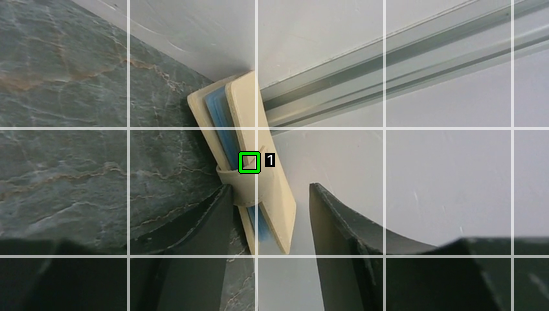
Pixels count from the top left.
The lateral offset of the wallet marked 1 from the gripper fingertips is 1 centimetre to the left.
